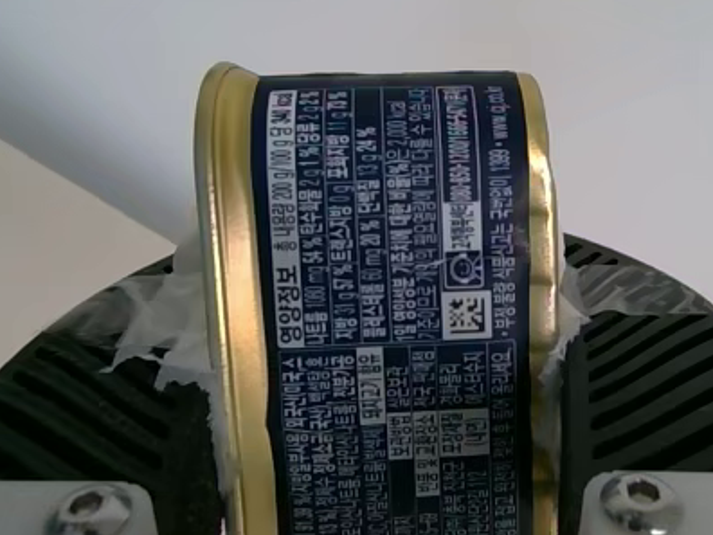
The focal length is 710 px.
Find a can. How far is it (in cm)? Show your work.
Location: (379, 208)
Edges: (214, 367), (553, 341)
Span in the image = √((553 − 214)² + (367 − 341)²) = 340 px
Physical span ≈ 4.7 cm
Distance from the camera = focal length × physical span ÷ span in the image = 710 × 4.7 ÷ 340 = 9.8 cm
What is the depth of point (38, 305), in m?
0.502
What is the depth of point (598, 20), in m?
0.548
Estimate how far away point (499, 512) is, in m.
0.102
